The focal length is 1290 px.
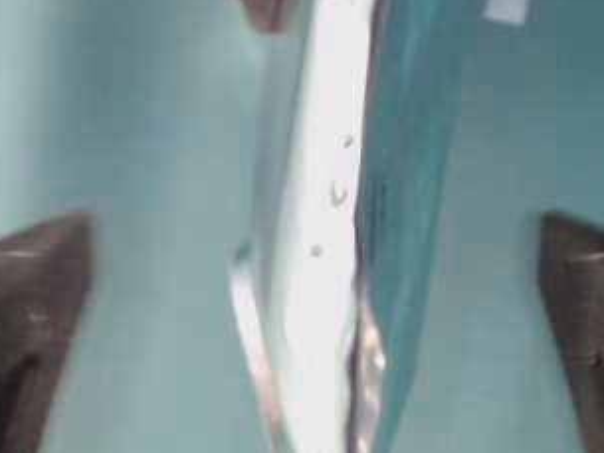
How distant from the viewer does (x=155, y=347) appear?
331 millimetres

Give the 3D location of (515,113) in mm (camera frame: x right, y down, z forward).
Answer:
(51, -27, 306)

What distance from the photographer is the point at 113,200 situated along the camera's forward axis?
0.311 metres

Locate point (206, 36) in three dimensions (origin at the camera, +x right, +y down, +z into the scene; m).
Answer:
(-0.022, -0.043, 0.293)

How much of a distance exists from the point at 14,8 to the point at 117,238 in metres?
0.062

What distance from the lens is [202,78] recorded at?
0.977 ft

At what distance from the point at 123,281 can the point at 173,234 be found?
0.018m

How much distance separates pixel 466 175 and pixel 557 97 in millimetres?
29

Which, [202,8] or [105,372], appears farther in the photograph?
[105,372]

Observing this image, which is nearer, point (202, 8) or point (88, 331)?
point (202, 8)

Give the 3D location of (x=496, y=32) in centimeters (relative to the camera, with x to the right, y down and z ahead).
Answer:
(4.5, -4.5, 29.6)

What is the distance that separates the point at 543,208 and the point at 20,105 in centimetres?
12.9

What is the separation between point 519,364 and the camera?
339 mm

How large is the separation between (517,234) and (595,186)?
2.2 centimetres

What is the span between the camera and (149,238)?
1.039ft

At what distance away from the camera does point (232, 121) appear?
0.303 m

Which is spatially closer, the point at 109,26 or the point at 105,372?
the point at 109,26

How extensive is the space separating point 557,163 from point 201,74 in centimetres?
8.9

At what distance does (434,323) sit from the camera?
0.332 m

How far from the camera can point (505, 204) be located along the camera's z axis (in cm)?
31.7

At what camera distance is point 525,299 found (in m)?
0.330
